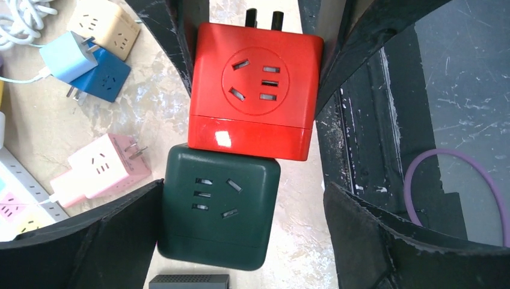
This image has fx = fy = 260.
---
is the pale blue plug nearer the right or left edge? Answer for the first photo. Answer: Left.
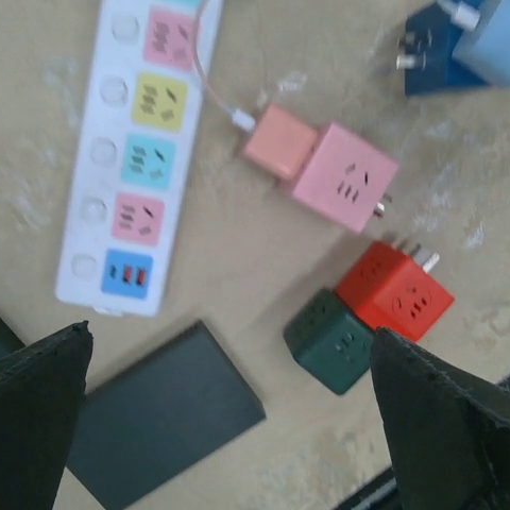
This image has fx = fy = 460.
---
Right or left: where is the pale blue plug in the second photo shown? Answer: Right.
